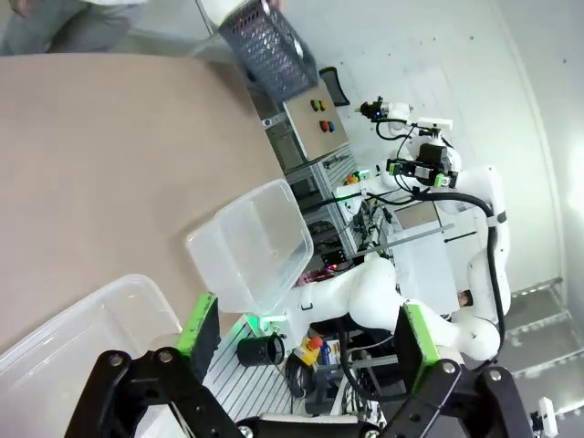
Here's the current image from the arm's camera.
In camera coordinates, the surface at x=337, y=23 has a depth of 292 centimetres.
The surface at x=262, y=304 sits 73 centimetres from the camera.
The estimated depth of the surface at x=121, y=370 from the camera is 9 centimetres.
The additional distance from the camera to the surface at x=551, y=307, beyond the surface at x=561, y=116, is 52 centimetres.
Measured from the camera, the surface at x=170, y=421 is 44 centimetres away.
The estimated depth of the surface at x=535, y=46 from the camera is 207 centimetres.
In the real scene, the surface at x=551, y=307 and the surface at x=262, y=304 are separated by 342 centimetres, point to point.
